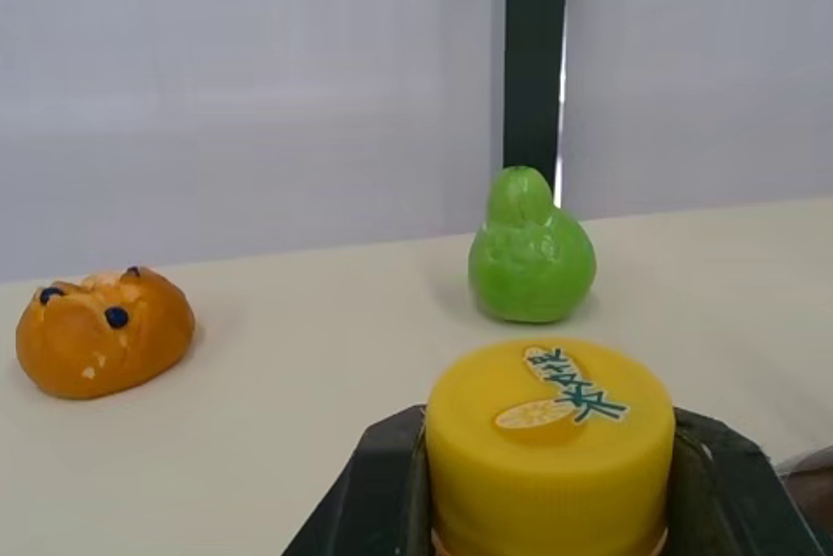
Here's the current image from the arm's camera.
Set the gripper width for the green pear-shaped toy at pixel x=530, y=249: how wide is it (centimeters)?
about 7.1 centimeters
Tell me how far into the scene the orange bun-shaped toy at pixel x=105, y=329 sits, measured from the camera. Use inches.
about 13.1 inches
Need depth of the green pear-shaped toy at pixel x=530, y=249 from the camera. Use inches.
about 15.1 inches
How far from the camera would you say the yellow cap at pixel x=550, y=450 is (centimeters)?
about 7.7 centimeters
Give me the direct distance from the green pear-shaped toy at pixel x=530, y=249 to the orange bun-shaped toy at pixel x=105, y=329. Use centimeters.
about 22.1 centimeters
